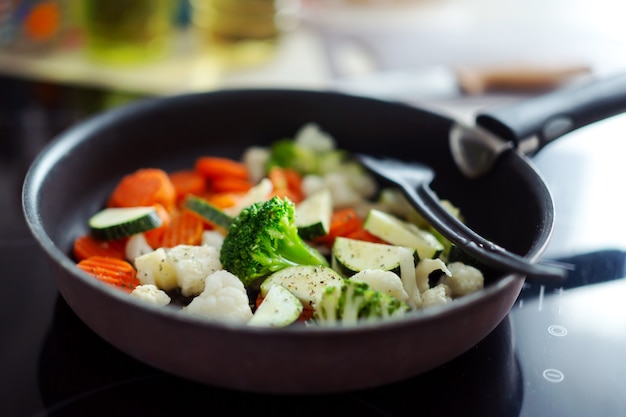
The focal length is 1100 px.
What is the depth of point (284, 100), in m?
0.67
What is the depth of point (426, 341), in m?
0.46
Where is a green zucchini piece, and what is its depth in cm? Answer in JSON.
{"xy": [365, 256], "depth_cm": 53.8}
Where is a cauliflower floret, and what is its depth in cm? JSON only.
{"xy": [222, 299], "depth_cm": 49.5}
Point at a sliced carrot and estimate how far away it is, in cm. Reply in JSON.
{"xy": [144, 190], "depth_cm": 59.5}
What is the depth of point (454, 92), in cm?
77.4
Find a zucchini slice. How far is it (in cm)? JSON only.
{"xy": [402, 233], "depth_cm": 55.8}
